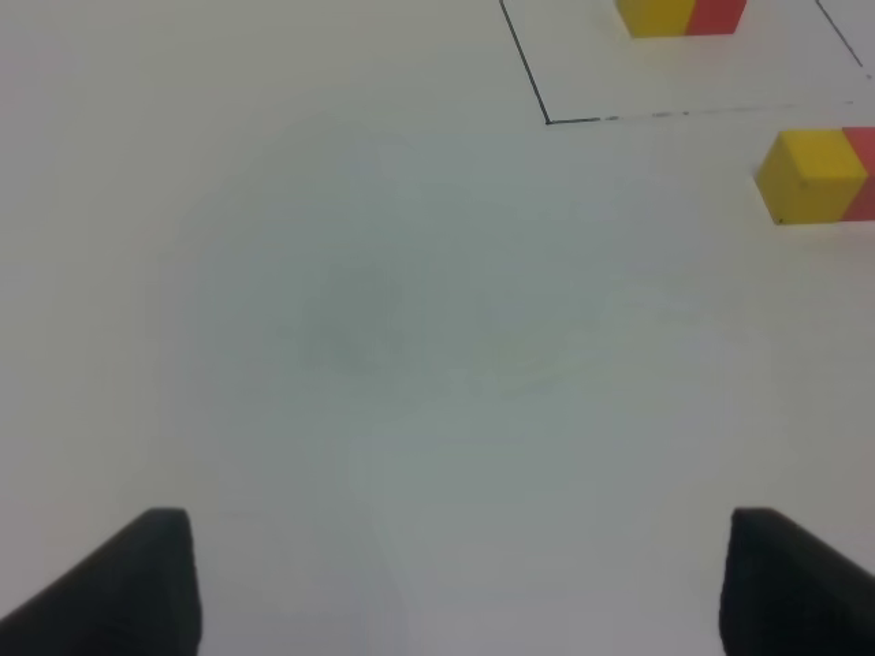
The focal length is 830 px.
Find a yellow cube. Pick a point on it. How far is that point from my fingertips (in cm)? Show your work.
Where the fingertips would meet: pixel (467, 535), depth ≈ 12.4 cm
Yellow cube: pixel (814, 176), depth ≈ 44.4 cm
Forward = object depth - fingertip depth = 44.4 - 12.4 = 32.0 cm
Right of the fingertips ≈ 19.3 cm
Down from the fingertips ≈ -11.3 cm
Straight-line distance = √(forward² + right² + down²) = √(32.0² + 19.3² + (-11.3)²) = 39.0 cm
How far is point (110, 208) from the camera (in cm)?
44.5
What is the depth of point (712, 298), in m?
0.434
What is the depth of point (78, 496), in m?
0.345
